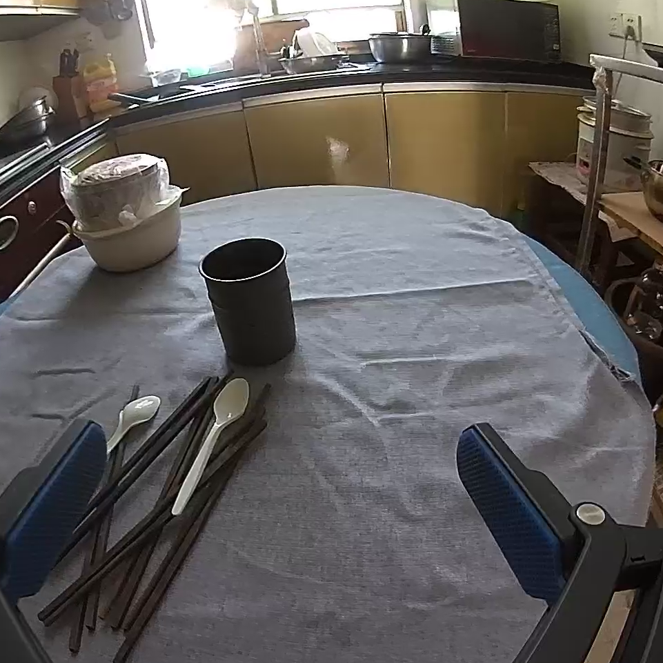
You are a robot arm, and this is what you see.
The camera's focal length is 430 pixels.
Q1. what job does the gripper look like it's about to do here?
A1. tidying up the utensils

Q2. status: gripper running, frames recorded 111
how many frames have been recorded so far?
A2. 111 frames

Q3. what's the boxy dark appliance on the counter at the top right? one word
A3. microwave

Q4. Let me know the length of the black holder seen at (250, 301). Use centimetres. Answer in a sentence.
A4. The longest measurement of the black holder seen at (250, 301) is around 13 centimetres.

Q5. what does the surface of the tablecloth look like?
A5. wrinkled and creased

